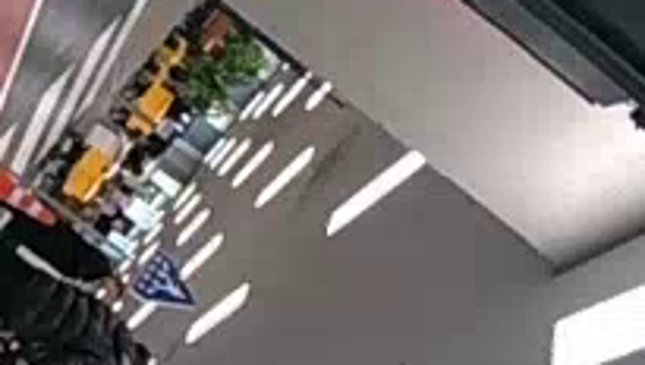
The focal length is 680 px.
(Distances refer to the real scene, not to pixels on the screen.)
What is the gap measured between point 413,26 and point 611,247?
3.851 feet

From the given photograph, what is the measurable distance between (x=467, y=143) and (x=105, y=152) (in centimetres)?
520.6

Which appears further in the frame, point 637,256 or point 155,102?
point 155,102

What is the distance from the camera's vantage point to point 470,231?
3734mm

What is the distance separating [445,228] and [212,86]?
5033 mm

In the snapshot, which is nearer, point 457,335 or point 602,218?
point 602,218

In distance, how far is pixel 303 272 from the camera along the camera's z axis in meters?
5.094

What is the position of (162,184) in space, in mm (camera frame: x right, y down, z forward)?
(-1946, 12, 8108)

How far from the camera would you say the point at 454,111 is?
265.5 centimetres

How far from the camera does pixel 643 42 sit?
1620 mm

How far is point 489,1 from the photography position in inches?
66.72

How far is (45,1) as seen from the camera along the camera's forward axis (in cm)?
386.3

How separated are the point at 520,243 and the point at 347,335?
1.124m

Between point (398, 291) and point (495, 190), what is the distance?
3.937 ft

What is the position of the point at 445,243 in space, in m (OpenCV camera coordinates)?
(0.638, 0.339, 3.846)

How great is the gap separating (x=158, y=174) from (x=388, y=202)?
4157 mm

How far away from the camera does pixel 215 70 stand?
327.11 inches

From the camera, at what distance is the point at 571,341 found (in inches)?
101.76

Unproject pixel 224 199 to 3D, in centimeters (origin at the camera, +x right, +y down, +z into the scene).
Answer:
(-112.0, 19.6, 771.9)

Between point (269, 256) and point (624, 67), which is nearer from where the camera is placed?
point (624, 67)

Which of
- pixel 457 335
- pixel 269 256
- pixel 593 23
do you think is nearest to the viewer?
pixel 593 23

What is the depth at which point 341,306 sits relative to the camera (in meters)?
4.203

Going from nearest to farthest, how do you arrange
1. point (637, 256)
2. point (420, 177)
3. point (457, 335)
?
point (637, 256) < point (457, 335) < point (420, 177)
